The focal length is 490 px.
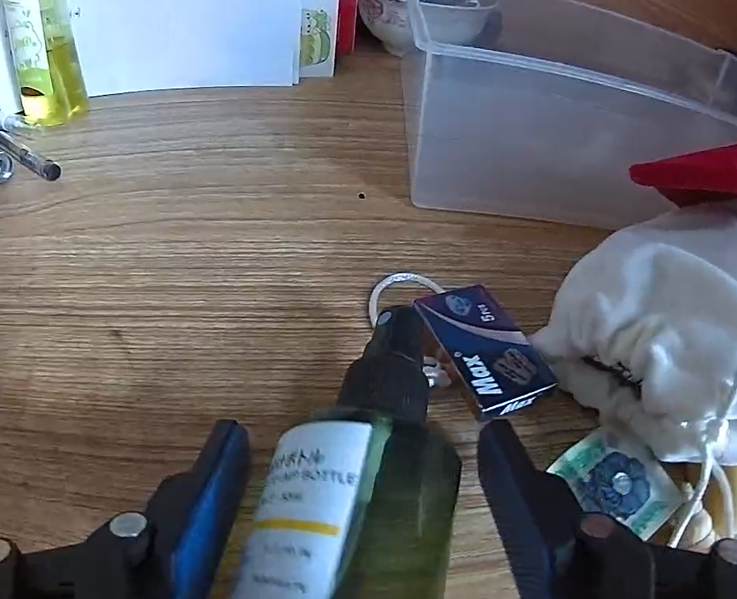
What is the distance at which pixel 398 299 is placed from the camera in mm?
166

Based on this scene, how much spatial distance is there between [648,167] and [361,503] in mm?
122

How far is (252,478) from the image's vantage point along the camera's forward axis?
4.69 inches

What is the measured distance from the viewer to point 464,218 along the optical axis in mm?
199

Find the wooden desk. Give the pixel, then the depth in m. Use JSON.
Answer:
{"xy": [144, 270], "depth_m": 0.165}

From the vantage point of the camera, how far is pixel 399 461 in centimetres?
9.1

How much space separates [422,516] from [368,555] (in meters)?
0.013

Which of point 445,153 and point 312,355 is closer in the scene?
point 312,355

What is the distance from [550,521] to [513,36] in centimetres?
30.0

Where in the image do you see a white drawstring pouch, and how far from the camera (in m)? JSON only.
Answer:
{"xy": [706, 334], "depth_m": 0.094}

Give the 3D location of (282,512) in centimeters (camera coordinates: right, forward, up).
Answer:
(-1.6, 8.6, -4.1)

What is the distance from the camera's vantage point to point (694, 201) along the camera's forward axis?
0.135 meters

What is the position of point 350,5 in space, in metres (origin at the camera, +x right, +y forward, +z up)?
(-0.011, 0.260, 0.180)

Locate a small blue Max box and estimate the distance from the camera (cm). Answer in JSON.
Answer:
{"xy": [484, 359], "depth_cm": 13.5}

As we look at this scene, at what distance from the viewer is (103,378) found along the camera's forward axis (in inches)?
5.26

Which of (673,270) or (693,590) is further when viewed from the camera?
(673,270)

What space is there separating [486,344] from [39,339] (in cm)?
14.8

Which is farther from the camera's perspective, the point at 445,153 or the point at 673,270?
the point at 445,153

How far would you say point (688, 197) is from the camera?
5.33 inches

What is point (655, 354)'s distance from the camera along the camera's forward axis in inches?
4.01

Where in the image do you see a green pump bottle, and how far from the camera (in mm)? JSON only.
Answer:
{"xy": [341, 548], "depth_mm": 79}
